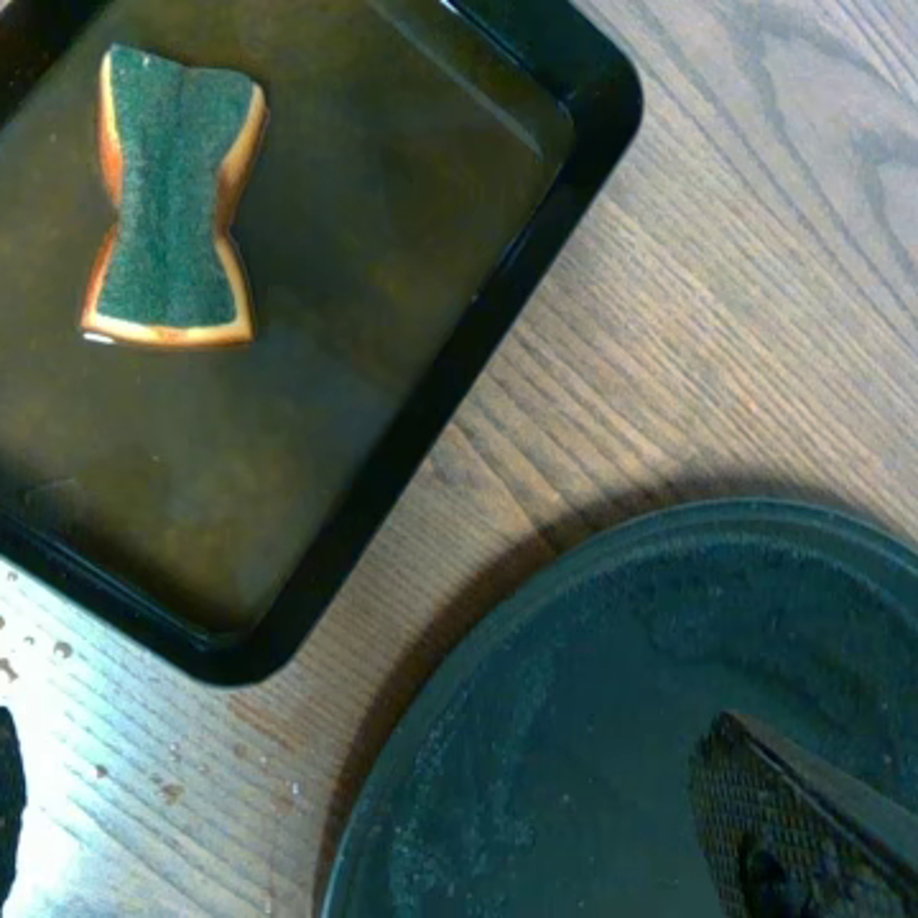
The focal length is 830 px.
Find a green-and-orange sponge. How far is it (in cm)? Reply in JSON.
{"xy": [174, 200], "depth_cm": 27.0}
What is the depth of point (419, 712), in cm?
31.2
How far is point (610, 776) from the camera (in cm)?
33.9
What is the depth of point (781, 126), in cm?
37.1
